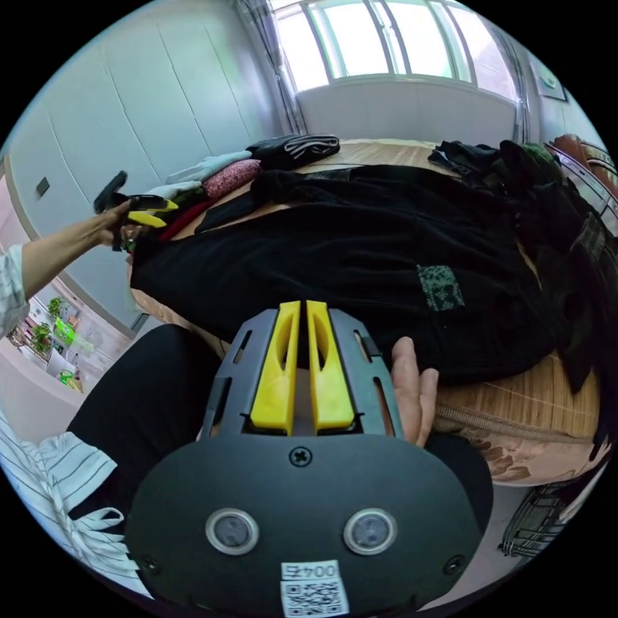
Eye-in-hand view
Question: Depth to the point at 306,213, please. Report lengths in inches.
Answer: 16.5

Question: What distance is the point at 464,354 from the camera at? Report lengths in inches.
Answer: 7.0

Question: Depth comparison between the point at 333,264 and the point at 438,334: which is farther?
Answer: point at 333,264

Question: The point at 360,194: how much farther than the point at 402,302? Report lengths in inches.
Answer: 8.8

